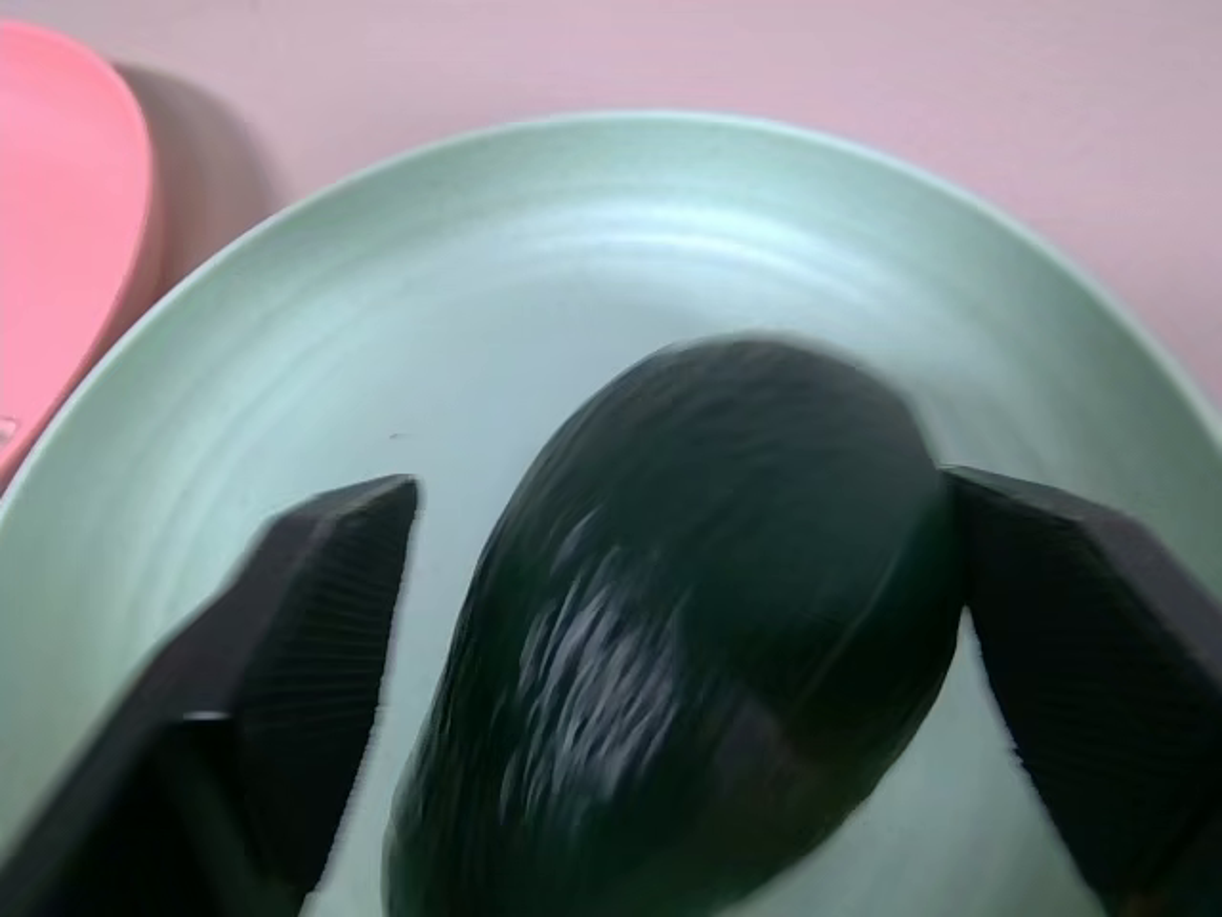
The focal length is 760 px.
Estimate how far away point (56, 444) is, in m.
0.14
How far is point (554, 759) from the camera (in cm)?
7.1
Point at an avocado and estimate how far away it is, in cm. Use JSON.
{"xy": [701, 648], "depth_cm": 7.2}
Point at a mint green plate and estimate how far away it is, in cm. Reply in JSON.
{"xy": [417, 319], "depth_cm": 16.3}
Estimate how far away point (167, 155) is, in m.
0.20
